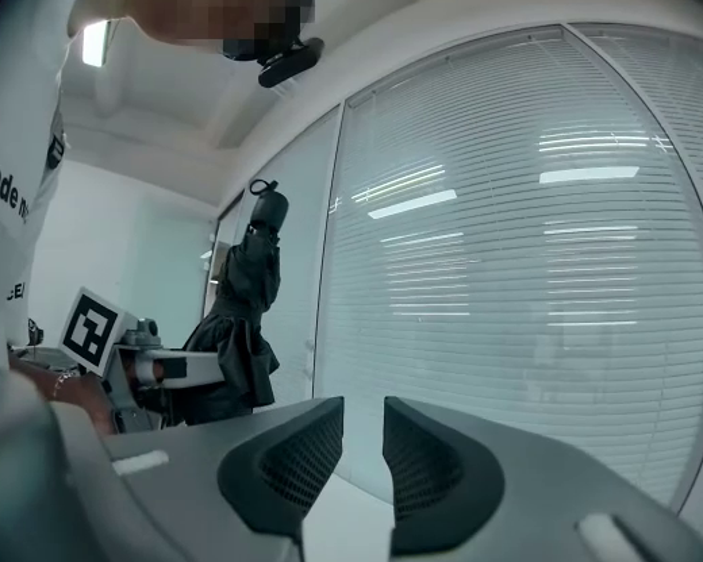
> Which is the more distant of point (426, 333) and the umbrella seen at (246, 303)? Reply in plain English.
When point (426, 333) and the umbrella seen at (246, 303) are compared by camera distance, the farther is point (426, 333).
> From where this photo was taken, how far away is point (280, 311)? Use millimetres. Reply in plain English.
Point (280, 311) sits 948 millimeters from the camera.
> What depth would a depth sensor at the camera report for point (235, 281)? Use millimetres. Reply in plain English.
The distance from the camera to point (235, 281) comes out to 208 millimeters.
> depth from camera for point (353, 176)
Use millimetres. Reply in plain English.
The camera is separated from point (353, 176) by 812 millimeters.
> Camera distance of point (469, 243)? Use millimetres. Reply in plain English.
The camera sees point (469, 243) at a depth of 463 millimeters.
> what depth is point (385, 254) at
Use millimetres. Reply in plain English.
Point (385, 254) lies at roughly 620 millimeters from the camera.
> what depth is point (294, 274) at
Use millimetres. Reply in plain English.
The z-distance from the camera to point (294, 274) is 928 millimeters.
